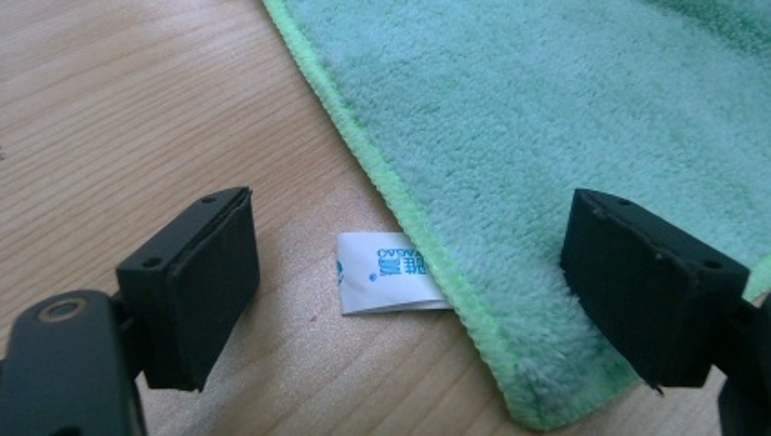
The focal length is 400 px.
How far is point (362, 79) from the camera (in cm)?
12.6
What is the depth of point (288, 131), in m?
0.121
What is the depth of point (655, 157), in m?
0.108
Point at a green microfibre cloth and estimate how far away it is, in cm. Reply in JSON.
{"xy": [504, 104], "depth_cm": 11.4}
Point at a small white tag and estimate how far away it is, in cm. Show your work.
Position in the image: (386, 284)
Opposite edges: (338, 274), (425, 269)
Apparent span = sqrt((425 - 338)**2 + (274 - 269)**2) = 87 px
Actual span ~ 2.3 cm
Distance from the camera = focal length * actual span / apparent span = 400 * 2.3 / 87 = 10.6 cm
